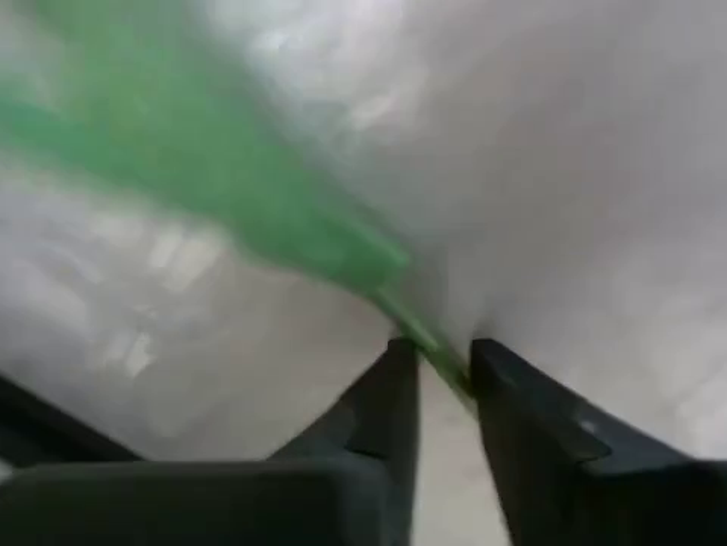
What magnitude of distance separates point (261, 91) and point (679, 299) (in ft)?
0.27

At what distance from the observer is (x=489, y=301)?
0.09m

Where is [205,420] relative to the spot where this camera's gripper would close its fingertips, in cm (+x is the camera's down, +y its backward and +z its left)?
(1.3, -0.6, 5.5)

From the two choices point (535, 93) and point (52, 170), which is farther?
point (52, 170)

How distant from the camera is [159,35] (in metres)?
0.08

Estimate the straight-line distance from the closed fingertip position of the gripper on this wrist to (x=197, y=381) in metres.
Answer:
0.06

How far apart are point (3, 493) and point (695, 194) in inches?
3.70

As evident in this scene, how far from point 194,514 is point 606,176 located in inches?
2.89

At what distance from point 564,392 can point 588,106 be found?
4.5 cm

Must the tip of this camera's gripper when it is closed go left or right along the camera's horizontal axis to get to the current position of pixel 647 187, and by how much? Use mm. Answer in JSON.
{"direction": "right", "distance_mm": 27}

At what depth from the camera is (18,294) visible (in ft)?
0.35

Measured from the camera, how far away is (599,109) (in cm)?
7.3

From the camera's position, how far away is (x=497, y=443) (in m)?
0.09

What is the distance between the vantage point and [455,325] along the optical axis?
9.2 cm

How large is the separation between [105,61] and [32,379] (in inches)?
2.91

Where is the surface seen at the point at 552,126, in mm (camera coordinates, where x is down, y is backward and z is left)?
(-23, -74, -29)

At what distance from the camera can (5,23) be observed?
3.31 inches

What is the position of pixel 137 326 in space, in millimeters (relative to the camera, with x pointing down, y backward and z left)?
(11, -104, 46)

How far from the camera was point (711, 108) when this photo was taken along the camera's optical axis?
70mm

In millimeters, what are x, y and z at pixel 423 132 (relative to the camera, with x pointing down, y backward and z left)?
(-22, -77, -10)

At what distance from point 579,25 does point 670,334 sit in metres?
0.06

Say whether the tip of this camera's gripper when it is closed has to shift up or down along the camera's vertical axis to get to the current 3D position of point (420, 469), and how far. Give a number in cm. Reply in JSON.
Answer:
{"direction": "down", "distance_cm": 2.4}

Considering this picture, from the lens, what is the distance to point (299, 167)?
84 millimetres

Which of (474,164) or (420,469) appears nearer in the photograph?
(474,164)
